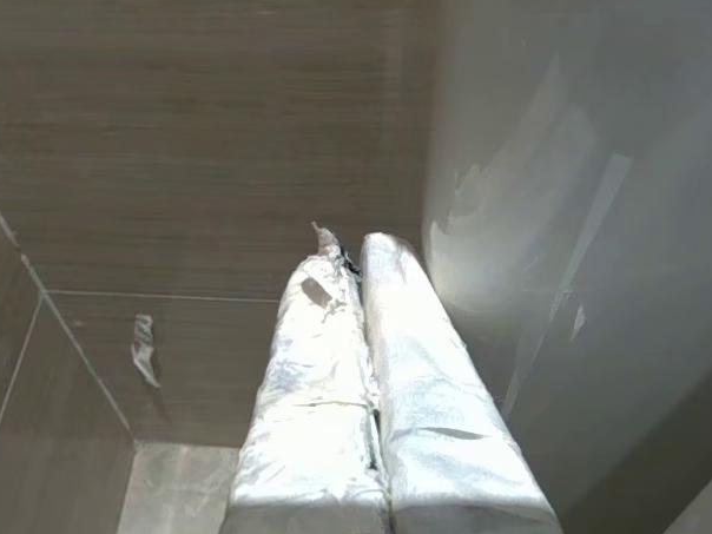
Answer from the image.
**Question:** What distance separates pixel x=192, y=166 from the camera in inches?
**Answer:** roughly 17 in

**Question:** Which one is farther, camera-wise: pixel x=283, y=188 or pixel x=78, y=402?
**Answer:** pixel x=78, y=402

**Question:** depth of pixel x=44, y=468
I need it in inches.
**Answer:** roughly 24 in

